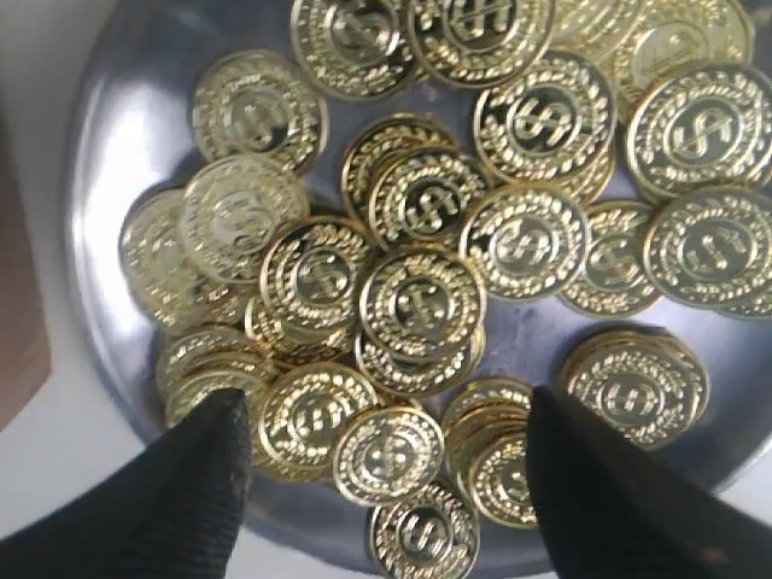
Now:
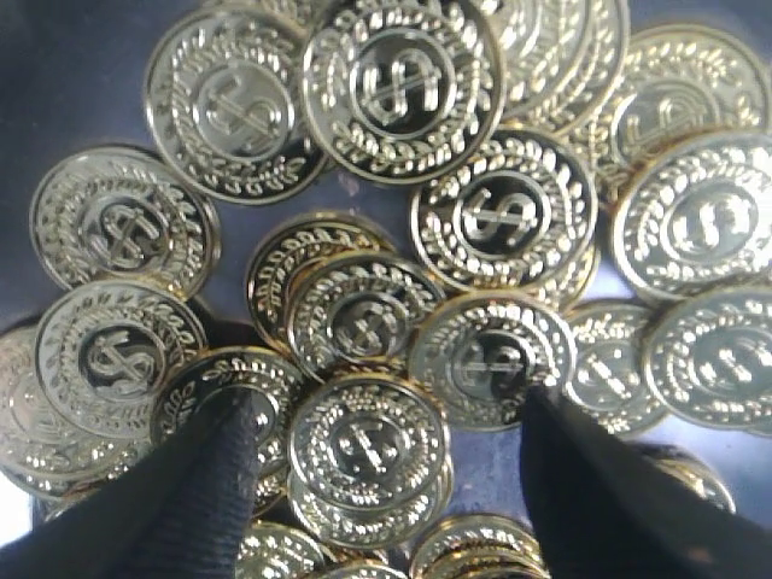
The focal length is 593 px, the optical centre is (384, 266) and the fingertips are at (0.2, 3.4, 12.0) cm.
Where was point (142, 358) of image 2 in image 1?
[258, 220]
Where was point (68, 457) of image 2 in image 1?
[190, 297]
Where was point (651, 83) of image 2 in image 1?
[664, 22]
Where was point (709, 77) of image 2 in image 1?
[707, 19]
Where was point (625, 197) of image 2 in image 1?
[638, 109]
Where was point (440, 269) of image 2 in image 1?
[492, 162]
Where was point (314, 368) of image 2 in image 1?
[386, 240]
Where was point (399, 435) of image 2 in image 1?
[446, 298]
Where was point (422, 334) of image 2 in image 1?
[473, 215]
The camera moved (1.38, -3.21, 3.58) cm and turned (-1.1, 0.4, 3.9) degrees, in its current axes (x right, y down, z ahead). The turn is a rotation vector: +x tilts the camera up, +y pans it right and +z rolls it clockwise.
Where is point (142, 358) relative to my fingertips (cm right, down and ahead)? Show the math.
In image 1: (258, 220)
Lens distortion: small
Without the rotation = (258, 220) rotated by (1.1, -0.4, -3.9) degrees = (250, 217)
Disparity in y = 217 - 358 = -141 px
Pixels from centre = 217 - 266 = -49 px
Depth = (focal length * move down - pixels from centre * move ahead) / disparity = (593 * (-3.21) - (-49) * 3.58) / (-141) = (-1903.53 - (-175.42)) / (-141) = -1728.11 / (-141) = 12.3 cm
Right of the camera = (x - centre x) * depth / focal length = (142 - 384) * 12.3 / 593 = -5.0 cm
Down from the camera = (y - centre y) * depth / focal length = (358 - 266) * 12.3 / 593 = 1.9 cm
From the fingertips = (right, down, depth) - fingertips = (-5.0, 1.9, 12.3) - (0.2, 3.4, 12.0) = (-5.2, -1.5, 0.3) cm
Between the fingers? no
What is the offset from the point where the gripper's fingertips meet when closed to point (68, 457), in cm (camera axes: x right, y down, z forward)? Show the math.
In image 1: (190, 297)
Lens distortion: small
Without the rotation = (190, 297) rotated by (1.1, -0.4, -3.9) degrees = (188, 299)
Disparity in y = 299 - 457 = -158 px
Pixels from centre = 299 - 266 = 33 px
Depth = (focal length * move down - pixels from centre * move ahead) / disparity = (593 * (-3.21) - 33 * 3.58) / (-158) = (-1903.53 - 118.14) / (-158) = -2021.67 / (-158) = 12.8 cm
Right of the camera = (x - centre x) * depth / focal length = (68 - 384) * 12.8 / 593 = -6.8 cm
Down from the camera = (y - centre y) * depth / focal length = (457 - 266) * 12.8 / 593 = 4.1 cm
From the fingertips = (right, down, depth) - fingertips = (-6.8, 4.1, 12.8) - (0.2, 3.4, 12.0) = (-7.0, 0.7, 0.8) cm
Between the fingers? no
